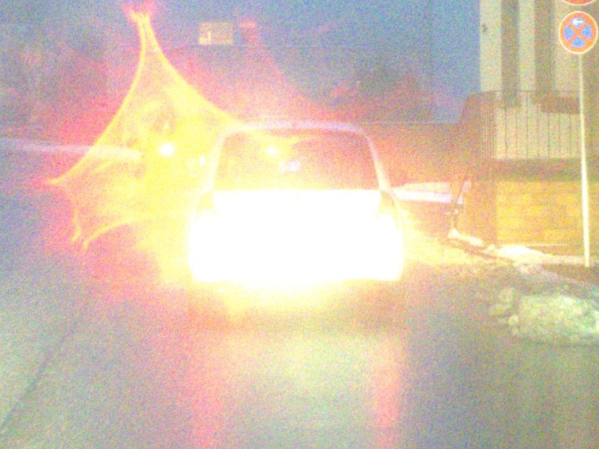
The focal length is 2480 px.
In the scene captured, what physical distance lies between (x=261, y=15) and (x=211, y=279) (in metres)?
48.3

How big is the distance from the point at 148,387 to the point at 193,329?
356 cm

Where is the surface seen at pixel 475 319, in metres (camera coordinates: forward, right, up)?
(17.08, 1.21, -0.65)

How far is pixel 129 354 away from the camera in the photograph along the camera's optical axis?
15.5 m

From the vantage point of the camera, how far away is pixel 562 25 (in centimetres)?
2454

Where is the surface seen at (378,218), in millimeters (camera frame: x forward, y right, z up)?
(17237, 548, 44)

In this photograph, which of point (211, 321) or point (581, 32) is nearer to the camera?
point (211, 321)

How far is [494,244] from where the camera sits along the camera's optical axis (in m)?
26.5

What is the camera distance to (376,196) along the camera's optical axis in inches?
681

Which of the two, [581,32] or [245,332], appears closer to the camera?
[245,332]

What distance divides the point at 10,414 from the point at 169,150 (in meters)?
17.8

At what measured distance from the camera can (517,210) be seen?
25719 millimetres

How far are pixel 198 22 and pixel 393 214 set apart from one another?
157 feet

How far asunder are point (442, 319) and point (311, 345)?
935 millimetres

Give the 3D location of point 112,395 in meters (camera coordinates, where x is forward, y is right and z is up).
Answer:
(13.60, -1.02, -0.92)

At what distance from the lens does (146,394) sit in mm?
13613

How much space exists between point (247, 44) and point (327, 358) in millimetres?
39804

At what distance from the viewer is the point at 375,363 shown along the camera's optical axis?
56.5ft

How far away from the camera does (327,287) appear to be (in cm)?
1717

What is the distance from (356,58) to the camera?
5754cm
